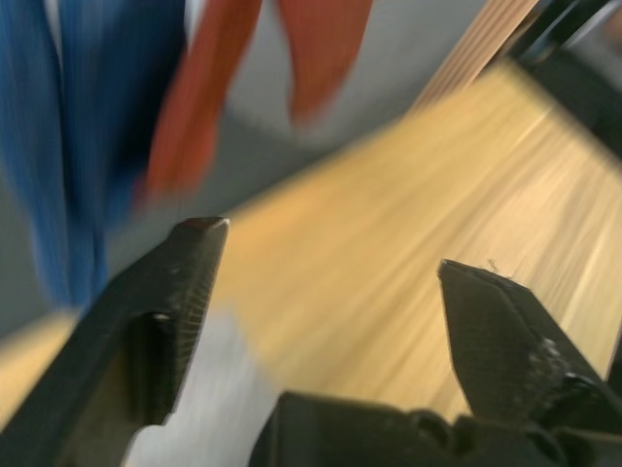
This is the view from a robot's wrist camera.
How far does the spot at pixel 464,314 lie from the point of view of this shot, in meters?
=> 0.092
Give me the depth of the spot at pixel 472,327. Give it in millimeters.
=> 87
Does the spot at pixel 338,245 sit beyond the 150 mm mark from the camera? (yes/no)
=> Yes.
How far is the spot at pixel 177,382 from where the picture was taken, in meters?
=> 0.070
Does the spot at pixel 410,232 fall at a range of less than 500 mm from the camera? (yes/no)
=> Yes.
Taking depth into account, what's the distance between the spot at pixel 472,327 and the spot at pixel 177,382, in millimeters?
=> 64
